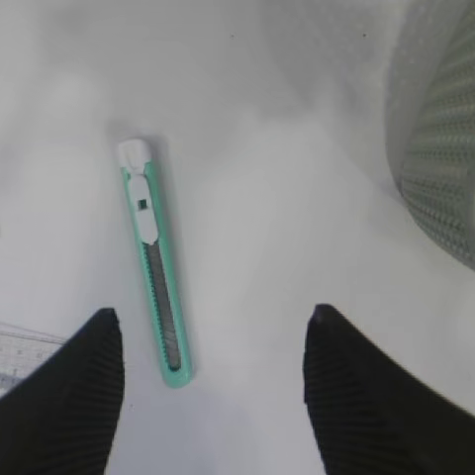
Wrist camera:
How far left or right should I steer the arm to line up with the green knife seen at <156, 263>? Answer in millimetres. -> 25 mm to the left or so.
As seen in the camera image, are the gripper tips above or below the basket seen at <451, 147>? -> In the camera image, the gripper tips are below the basket seen at <451, 147>.
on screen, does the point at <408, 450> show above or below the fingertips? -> In the image, the point at <408, 450> is below the fingertips.
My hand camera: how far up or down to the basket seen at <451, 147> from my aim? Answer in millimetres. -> Offset is 23 mm up.
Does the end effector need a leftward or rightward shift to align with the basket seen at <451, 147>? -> Pretty sure it's right.
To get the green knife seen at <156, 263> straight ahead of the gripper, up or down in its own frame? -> You'd move down.
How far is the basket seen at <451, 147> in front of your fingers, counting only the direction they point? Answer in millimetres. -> 70 mm ahead.
